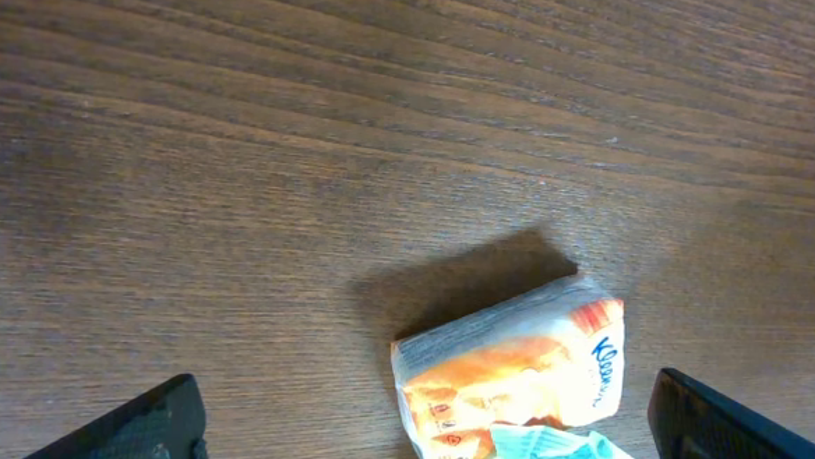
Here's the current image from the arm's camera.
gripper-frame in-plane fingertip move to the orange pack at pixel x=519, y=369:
1 inch right, 1 inch down.
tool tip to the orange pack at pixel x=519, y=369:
2 inches.
